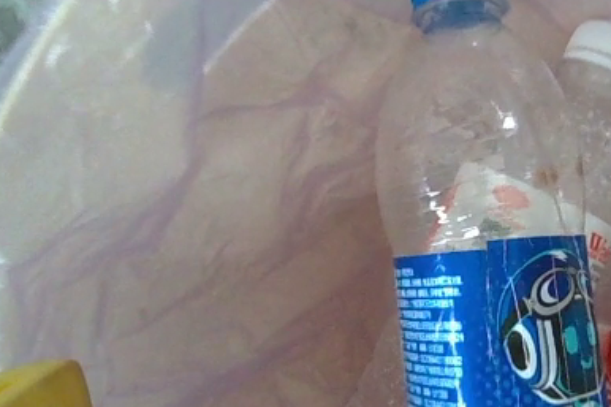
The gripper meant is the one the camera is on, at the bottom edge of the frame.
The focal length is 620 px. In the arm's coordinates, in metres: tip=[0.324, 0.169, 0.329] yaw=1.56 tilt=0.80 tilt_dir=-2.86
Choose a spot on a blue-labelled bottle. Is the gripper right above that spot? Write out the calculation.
Blue-labelled bottle: at (497, 298)
Where the gripper would land: (467, 374)
Offset right in the picture: about 0.009 m
Offset up in the picture: about 0.018 m
Picture right, in the arm's axes = (cos(yaw), sin(yaw)) = (cos(1.56), sin(1.56)) = (0.011, 1.000)
Picture up, in the arm's axes = (-sin(yaw), cos(yaw)) = (-1.000, 0.011)
Move = offset right * picture right + offset up * picture up = 0.009 * (0.011, 1.000) + 0.018 * (-1.000, 0.011) = (-0.018, 0.009) m
Goal = tip + move = (0.324, 0.169) + (-0.018, 0.009) = (0.306, 0.178) m
Distance to move = sqrt((-0.018)^2 + 0.009^2) = 0.02012 m
Lined up (within 0.02 m)? 0.02012 >= 0.02, so no
